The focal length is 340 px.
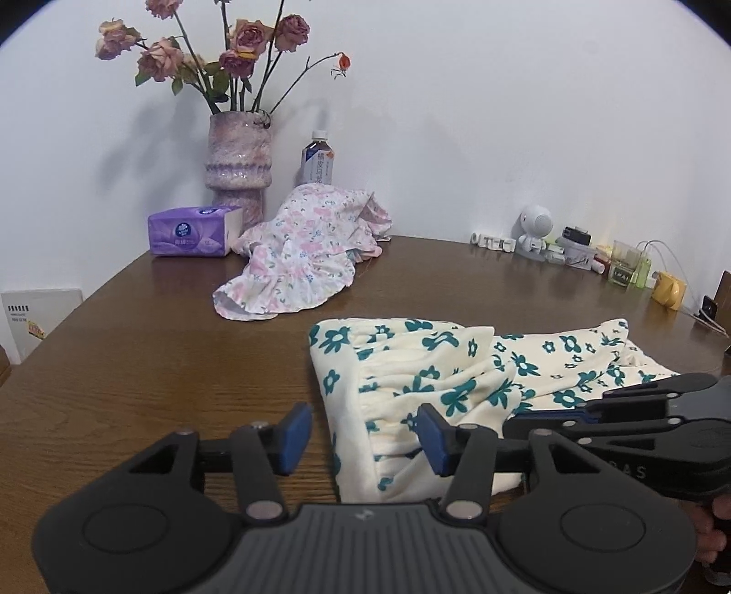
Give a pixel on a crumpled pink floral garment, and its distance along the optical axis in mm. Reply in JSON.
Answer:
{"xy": [297, 256], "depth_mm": 396}

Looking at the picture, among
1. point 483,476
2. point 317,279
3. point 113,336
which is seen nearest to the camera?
point 483,476

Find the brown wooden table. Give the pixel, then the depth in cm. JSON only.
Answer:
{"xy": [137, 366], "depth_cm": 23.2}

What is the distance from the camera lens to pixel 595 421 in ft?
0.54

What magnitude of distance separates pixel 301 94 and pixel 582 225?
802 mm

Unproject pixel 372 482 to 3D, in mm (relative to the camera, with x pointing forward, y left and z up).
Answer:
(149, -3, -70)

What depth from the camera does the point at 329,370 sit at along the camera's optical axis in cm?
21.0

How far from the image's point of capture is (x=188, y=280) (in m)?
0.39

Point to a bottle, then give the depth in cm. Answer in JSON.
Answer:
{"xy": [316, 158], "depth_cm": 57.8}

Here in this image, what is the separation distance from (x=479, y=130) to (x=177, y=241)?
667 mm

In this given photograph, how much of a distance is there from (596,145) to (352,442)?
100.7cm

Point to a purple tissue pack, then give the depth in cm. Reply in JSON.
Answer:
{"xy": [192, 231], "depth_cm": 44.4}

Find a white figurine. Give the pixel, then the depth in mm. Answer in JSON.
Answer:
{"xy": [532, 231], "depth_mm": 728}

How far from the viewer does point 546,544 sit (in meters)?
0.04

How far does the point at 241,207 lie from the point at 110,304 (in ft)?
0.93

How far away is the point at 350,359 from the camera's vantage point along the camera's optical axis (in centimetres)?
20.3

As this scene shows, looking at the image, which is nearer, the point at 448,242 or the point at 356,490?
the point at 356,490

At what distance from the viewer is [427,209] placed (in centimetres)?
72.8

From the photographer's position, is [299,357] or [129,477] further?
[299,357]

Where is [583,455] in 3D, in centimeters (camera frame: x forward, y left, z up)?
(7.2, -5.7, -3.3)

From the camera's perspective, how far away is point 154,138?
0.55 m

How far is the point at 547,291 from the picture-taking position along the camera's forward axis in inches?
20.74
